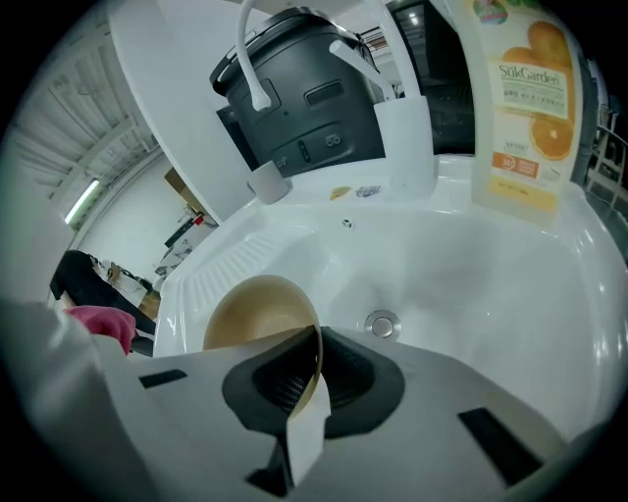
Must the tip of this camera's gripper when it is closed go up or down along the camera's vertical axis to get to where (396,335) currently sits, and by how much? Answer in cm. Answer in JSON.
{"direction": "down", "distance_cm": 8.3}

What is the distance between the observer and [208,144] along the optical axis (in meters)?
0.431

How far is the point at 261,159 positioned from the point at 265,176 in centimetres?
36.2

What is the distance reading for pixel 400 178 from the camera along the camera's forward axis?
0.505 feet

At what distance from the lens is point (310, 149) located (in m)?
0.481

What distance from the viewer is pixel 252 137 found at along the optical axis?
0.512 meters

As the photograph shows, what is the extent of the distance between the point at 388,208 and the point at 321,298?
0.657 feet

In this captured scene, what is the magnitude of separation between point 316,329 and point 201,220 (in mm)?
1074

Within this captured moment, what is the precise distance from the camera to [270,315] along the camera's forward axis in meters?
0.138

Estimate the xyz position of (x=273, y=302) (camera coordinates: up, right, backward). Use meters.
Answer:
(-0.045, -0.043, -0.136)

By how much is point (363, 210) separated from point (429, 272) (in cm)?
12.7

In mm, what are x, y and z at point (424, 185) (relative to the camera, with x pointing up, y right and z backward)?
(82, 126, -144)

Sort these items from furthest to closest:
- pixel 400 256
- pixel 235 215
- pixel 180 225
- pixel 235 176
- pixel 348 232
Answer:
1. pixel 180 225
2. pixel 235 176
3. pixel 235 215
4. pixel 348 232
5. pixel 400 256

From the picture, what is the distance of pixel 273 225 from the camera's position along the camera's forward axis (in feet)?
1.257

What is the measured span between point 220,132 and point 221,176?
19.3 cm

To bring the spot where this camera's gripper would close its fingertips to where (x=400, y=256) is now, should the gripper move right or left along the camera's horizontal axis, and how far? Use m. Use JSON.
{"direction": "right", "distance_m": 0.127}

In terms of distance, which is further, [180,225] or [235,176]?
[180,225]

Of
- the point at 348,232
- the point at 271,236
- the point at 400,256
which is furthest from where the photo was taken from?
the point at 271,236

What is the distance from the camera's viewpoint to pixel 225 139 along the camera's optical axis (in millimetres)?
467

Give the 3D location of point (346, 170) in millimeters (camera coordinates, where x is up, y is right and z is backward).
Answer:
(168, 57, -266)

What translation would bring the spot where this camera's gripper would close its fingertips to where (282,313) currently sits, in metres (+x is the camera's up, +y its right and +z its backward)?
(-0.003, -0.027, -0.029)

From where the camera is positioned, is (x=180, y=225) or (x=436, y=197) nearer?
(x=436, y=197)

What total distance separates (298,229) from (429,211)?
9.65 inches

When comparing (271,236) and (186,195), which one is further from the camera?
(186,195)

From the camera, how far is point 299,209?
30.0 cm

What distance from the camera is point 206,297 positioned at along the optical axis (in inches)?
9.32

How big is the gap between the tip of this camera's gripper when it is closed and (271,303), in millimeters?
49
